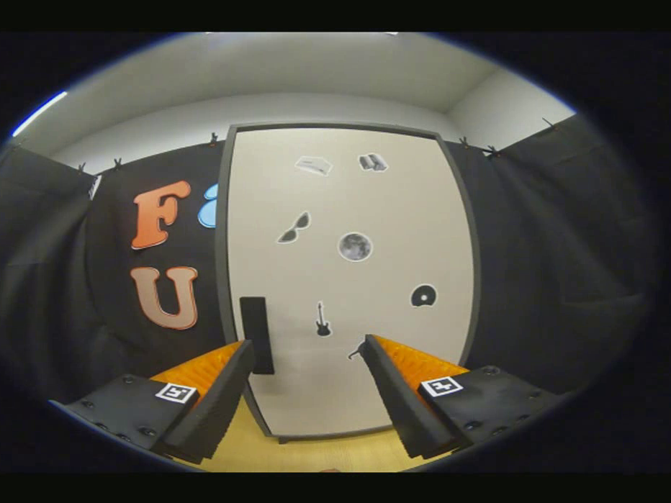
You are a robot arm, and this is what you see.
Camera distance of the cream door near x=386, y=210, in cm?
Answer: 35.6
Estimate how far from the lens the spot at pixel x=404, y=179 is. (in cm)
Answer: 36.9
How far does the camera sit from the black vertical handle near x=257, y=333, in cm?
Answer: 30.5
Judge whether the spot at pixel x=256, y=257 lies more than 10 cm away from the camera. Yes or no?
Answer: Yes
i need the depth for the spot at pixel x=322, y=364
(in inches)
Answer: 12.7
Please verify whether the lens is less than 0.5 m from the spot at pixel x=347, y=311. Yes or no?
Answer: Yes
